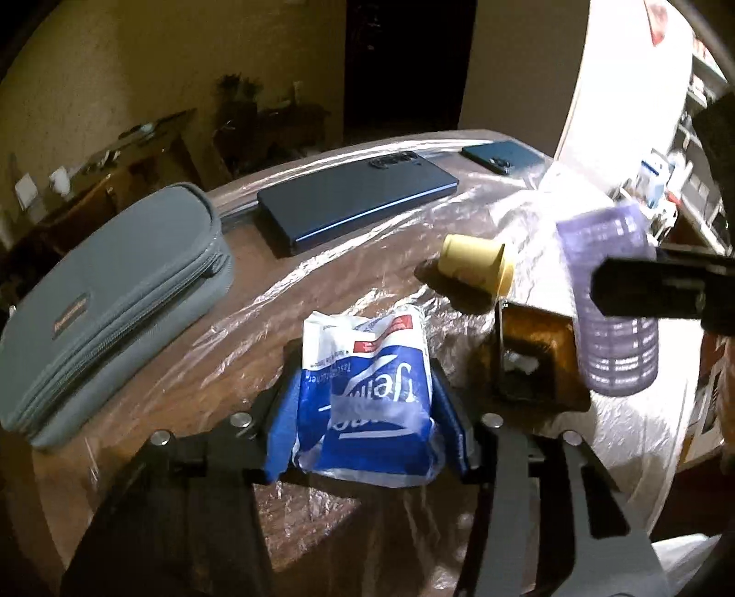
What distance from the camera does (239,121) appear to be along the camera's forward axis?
1.125 metres

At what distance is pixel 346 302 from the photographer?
0.494 feet

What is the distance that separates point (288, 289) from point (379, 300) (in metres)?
0.051

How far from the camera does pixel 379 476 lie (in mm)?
78

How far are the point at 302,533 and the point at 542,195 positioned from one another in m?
0.345

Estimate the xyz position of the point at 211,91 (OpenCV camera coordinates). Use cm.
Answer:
(-80.6, -109.1, 100.9)

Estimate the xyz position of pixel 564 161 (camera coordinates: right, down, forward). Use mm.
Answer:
(490, -338, 502)

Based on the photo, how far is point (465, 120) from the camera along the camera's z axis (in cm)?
70.6

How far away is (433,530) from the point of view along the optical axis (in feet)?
0.270

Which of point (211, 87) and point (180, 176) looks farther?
point (180, 176)

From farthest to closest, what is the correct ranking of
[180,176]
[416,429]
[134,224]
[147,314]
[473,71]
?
[180,176], [473,71], [134,224], [147,314], [416,429]

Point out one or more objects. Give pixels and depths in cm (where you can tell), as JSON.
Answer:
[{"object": "purple hair roller", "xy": [611, 322]}, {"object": "dark folding phone", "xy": [359, 207], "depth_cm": 18.3}, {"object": "cream plastic cap", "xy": [478, 267], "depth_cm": 14.0}, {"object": "grey zip pouch", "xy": [115, 312]}, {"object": "crumpled blue-and-white tissue packet", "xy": [368, 400], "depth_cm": 8.7}, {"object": "desk", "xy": [285, 285], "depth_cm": 15.6}]

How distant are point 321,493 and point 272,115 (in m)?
1.500

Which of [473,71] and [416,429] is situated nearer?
[416,429]

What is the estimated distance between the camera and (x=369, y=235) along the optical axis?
0.185m

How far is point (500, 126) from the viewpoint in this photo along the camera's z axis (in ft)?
1.955

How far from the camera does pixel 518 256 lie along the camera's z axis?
182 mm

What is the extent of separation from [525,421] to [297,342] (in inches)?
4.68
